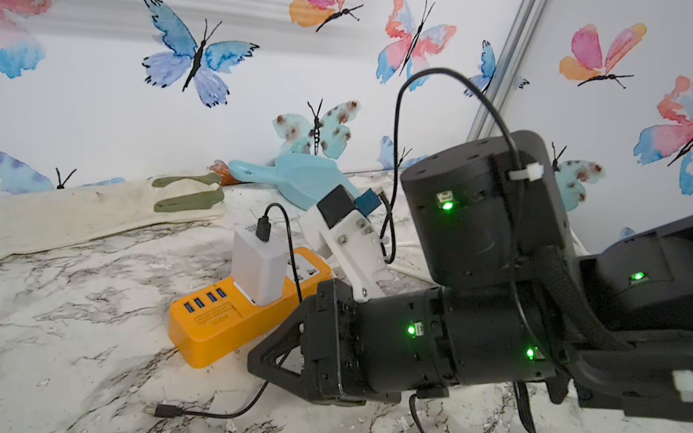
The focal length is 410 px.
1. From where the camera stands, is the surface at (576, 127) or the surface at (0, 397) closer?
The surface at (0, 397), by the look of it.
2. Find the distance between the surface at (466, 369) and the camera. A rough figure will do.
The surface at (466, 369) sits about 22 cm away.
3. Which is further into the scene, the surface at (360, 272) or the surface at (591, 48)?
The surface at (591, 48) is farther.
4. 10 cm — is the surface at (86, 349) closer than that to the camera?
nope
5. If I'm looking through this camera, how far away is the surface at (264, 80)? A rough figure will do.
Around 55 cm.
6. What is the direct line distance between the surface at (466, 369) and the surface at (86, 349)? A rough figure will do.
The distance is about 28 cm.
